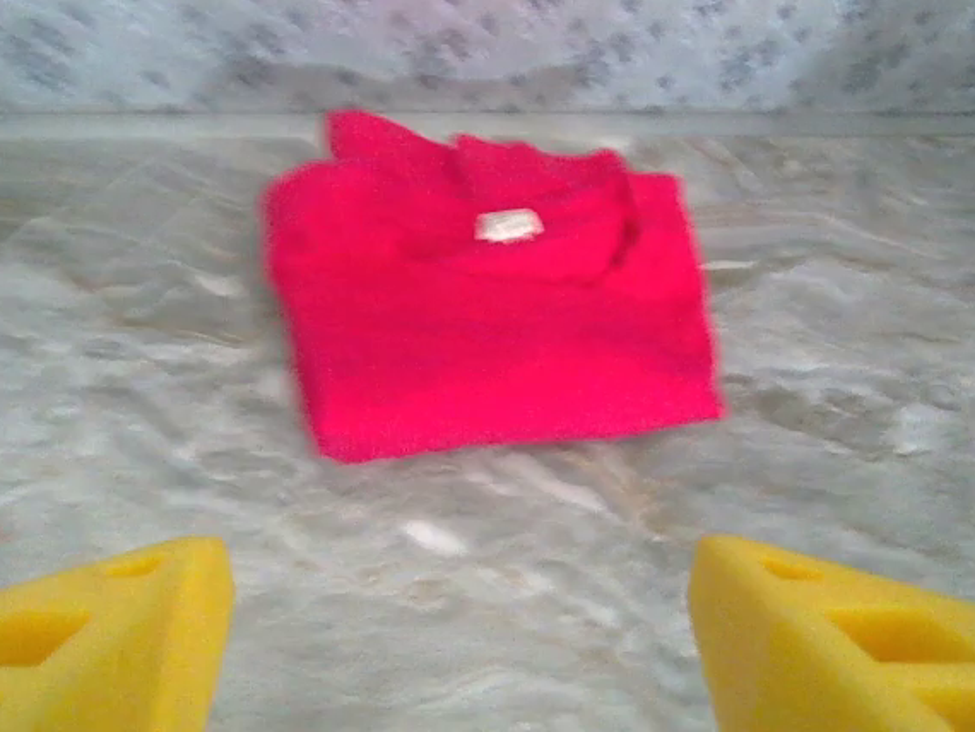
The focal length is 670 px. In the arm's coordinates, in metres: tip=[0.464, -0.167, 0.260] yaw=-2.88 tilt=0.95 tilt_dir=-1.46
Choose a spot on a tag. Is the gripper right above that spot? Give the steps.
Tag: pixel (507, 226)
Going straight down, the gripper lands at: (355, 644)
Error right in the picture ~ 0.065 m
Error up in the picture ~ 0.202 m
Picture right, in the arm's axes = (cos(yaw), sin(yaw)) = (cos(-2.88), sin(-2.88)) = (-0.966, -0.259)
Picture up, in the arm's axes = (-sin(yaw), cos(yaw)) = (0.259, -0.966)
Move = error right * picture right + error up * picture up = 0.065 * (-0.966, -0.259) + 0.202 * (0.259, -0.966) = (-0.010, -0.212) m
Goal = tip + move = (0.464, -0.167) + (-0.010, -0.212) = (0.454, -0.379) m
Length of the move = sqrt((-0.010)**2 + (-0.212)**2) = 0.212 m
Lined up (within 0.02 m)? 0.212 >= 0.02, so no
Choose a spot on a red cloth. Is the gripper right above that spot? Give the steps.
Red cloth: pixel (438, 339)
Going straight down, the gripper lands at: (355, 644)
Error right in the picture ~ 0.030 m
Error up in the picture ~ 0.136 m
Picture right, in the arm's axes = (cos(yaw), sin(yaw)) = (cos(-2.88), sin(-2.88)) = (-0.966, -0.259)
Picture up, in the arm's axes = (-sin(yaw), cos(yaw)) = (0.259, -0.966)
Move = error right * picture right + error up * picture up = 0.030 * (-0.966, -0.259) + 0.136 * (0.259, -0.966) = (0.006, -0.139) m
Goal = tip + move = (0.464, -0.167) + (0.006, -0.139) = (0.470, -0.306) m
Length of the move = sqrt(0.006**2 + (-0.139)**2) = 0.139 m
Lined up (within 0.02 m)? 0.139 >= 0.02, so no
